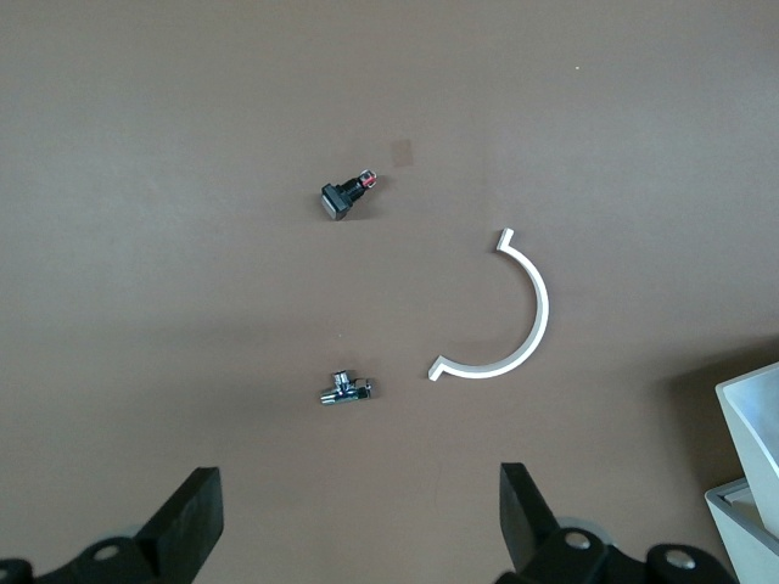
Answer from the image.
From fingertips to the curved white strip, what's the distance in centimetres? Just the number.
Answer: 39.0
